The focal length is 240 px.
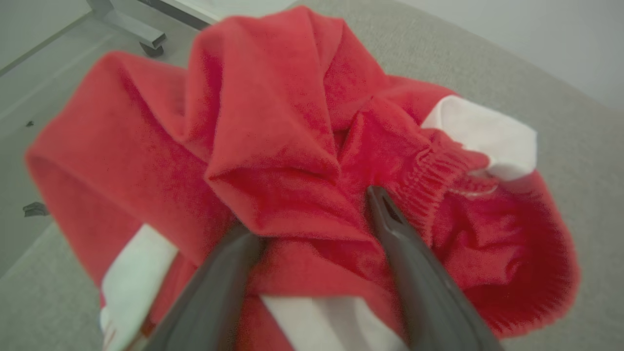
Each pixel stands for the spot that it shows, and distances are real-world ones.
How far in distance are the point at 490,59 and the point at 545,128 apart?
0.248ft

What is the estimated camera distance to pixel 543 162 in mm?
131

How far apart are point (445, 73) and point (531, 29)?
0.256 m

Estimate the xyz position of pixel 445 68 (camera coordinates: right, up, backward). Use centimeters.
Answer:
(9.7, 8.5, -16.5)

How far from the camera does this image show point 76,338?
8.2 centimetres

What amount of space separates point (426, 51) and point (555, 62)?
278mm

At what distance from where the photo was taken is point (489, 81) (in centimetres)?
16.3

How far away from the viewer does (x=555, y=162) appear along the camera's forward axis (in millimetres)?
132

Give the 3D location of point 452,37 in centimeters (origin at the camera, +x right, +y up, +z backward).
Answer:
(12.1, 12.6, -19.4)

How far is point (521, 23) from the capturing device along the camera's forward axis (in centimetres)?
28.3

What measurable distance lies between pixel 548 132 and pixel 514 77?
58 millimetres

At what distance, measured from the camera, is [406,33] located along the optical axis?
0.609 ft

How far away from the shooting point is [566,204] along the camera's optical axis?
119 millimetres

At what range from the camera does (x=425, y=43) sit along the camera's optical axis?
181mm

